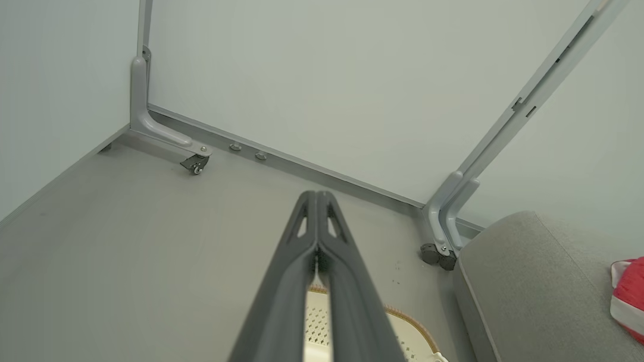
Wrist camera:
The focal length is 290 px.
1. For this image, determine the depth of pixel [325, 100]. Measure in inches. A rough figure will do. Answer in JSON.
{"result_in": 31}
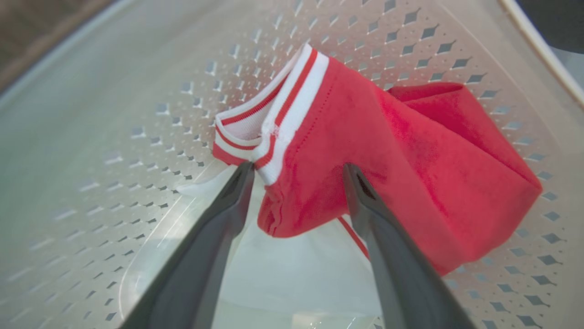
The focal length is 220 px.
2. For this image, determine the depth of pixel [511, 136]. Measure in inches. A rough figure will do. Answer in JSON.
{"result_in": 5}
